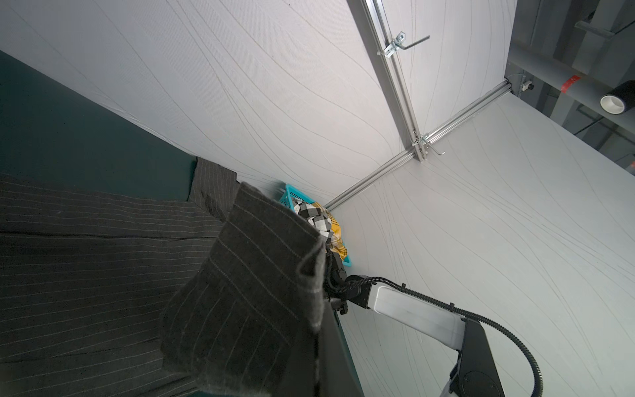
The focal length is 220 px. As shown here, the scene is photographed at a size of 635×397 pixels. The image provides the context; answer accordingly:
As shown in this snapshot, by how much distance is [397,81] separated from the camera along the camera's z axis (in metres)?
0.631

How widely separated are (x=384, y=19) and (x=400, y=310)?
592 mm

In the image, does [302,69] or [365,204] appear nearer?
[302,69]

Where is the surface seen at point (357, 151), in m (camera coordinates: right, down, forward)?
(0.159, -0.151, 0.829)

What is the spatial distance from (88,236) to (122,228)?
4.7 centimetres

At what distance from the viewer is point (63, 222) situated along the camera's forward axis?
0.310m

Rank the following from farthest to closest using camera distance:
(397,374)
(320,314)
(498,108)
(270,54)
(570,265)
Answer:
(498,108)
(397,374)
(570,265)
(270,54)
(320,314)

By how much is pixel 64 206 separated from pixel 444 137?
41.65 inches

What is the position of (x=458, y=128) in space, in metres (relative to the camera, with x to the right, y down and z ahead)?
(0.557, -0.239, 0.858)

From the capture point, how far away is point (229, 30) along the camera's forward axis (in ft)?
1.461

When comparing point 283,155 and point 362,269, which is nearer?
point 283,155

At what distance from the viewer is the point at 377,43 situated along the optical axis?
0.538 metres

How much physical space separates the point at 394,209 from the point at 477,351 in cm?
54.9

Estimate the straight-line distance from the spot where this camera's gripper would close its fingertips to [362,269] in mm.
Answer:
842

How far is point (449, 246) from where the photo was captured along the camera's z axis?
29.59 inches

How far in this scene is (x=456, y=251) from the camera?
73.8 cm

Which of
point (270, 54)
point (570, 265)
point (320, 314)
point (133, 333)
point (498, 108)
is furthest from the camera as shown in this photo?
point (498, 108)

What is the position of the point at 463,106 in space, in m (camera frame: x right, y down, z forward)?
(0.547, -0.303, 0.814)

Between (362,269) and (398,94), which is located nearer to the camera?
(398,94)

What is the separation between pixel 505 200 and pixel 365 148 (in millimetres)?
477

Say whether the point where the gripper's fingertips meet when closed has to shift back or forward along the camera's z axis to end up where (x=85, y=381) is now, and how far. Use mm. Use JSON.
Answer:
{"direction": "forward", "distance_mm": 161}

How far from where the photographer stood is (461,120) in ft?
2.732

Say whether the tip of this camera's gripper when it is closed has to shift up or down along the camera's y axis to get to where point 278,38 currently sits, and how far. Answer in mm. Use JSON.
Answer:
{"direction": "up", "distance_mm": 367}

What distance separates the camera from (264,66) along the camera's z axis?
0.516 m

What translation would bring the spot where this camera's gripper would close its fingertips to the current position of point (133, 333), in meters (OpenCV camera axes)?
(-0.254, 0.131, 0.216)

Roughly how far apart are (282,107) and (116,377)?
0.570 meters

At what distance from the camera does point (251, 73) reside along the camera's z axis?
0.517m
